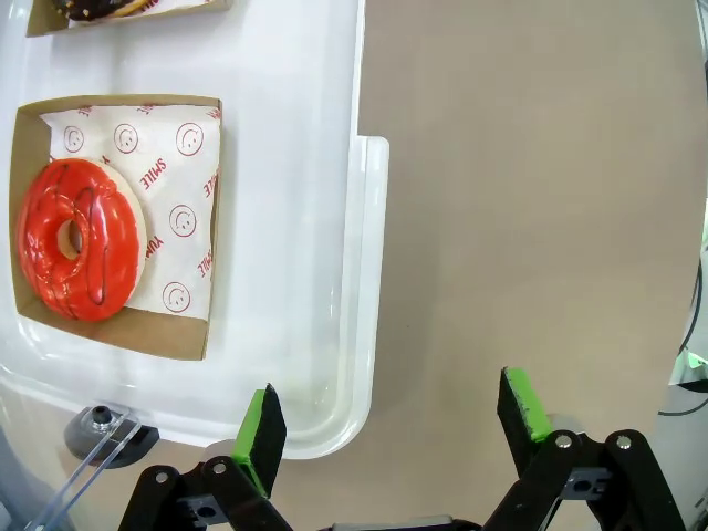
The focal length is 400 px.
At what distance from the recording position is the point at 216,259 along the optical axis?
0.689ft

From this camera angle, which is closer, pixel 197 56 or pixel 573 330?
pixel 197 56

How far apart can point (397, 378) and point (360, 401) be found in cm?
3.4

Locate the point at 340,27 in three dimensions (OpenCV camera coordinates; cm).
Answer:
(-0.6, -12.5, 18.0)

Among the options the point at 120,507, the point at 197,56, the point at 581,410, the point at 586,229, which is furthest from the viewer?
the point at 120,507

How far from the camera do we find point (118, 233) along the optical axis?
0.182 m

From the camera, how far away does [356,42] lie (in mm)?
174

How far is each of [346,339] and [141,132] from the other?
6.30 inches

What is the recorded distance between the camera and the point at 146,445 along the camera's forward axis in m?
0.200

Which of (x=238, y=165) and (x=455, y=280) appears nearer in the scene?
(x=238, y=165)

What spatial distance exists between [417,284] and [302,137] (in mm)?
101

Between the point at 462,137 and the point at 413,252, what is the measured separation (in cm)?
6.9

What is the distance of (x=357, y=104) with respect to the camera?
0.595 feet

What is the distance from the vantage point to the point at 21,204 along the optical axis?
0.608 feet

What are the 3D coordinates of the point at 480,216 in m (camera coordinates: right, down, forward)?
(0.071, -0.030, 0.213)

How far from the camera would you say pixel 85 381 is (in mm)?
221

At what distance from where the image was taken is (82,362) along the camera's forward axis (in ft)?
0.735

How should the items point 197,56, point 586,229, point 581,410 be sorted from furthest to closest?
point 581,410, point 586,229, point 197,56

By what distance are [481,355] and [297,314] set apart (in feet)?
0.372

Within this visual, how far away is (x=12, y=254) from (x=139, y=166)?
10.9cm

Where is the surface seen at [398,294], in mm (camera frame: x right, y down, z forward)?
(26, 13, 223)

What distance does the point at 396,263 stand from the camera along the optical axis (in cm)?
21.9

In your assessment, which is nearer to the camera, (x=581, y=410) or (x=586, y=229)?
(x=586, y=229)
